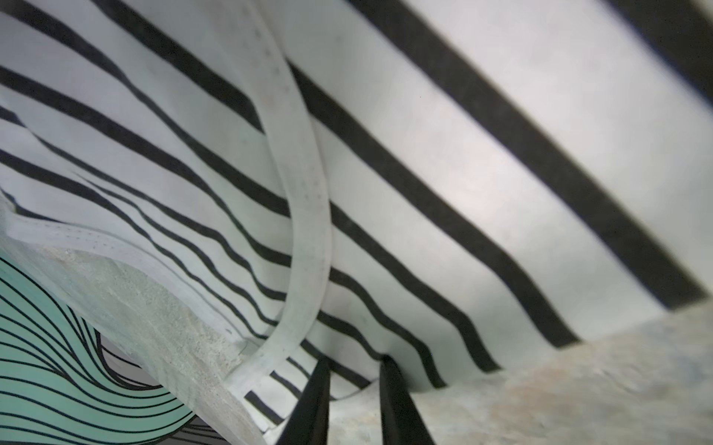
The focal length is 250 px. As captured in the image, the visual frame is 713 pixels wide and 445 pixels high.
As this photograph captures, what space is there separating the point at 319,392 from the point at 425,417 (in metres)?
0.05

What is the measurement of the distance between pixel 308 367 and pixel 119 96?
11.7cm

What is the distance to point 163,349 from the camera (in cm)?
19.9

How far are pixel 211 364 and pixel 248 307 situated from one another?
91 millimetres

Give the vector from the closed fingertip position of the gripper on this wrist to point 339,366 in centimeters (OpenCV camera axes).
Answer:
(-0.6, 0.6, 1.1)

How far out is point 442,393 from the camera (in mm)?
89

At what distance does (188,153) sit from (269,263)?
4.2 centimetres

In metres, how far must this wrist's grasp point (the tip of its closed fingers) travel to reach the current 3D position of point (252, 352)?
0.07

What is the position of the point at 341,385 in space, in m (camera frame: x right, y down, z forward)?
(-0.005, 0.068, 0.113)

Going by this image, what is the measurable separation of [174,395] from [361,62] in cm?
36.0

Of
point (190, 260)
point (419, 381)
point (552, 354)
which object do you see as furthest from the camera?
point (190, 260)

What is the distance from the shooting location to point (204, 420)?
0.901ft

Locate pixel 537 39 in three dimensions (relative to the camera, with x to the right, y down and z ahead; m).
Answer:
(0.029, -0.027, 0.039)

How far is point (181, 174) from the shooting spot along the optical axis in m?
0.08

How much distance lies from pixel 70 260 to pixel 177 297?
112 mm

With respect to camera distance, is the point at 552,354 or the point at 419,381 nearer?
the point at 552,354

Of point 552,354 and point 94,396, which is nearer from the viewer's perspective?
point 552,354

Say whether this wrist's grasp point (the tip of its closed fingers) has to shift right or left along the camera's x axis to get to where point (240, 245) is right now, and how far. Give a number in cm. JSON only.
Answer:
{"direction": "left", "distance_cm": 4.3}

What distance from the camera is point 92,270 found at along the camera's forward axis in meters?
0.17

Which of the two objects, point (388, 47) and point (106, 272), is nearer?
point (388, 47)

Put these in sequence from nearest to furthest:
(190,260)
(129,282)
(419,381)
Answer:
(419,381), (190,260), (129,282)

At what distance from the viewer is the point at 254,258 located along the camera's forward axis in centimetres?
9.5

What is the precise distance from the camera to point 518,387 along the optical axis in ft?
0.24

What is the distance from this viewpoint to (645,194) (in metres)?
0.04

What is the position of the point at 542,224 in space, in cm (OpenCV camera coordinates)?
(3.8, 0.0, 5.0)

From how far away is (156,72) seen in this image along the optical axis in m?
0.06

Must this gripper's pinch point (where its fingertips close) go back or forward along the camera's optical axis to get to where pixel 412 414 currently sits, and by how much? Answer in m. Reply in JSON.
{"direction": "back", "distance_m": 0.029}
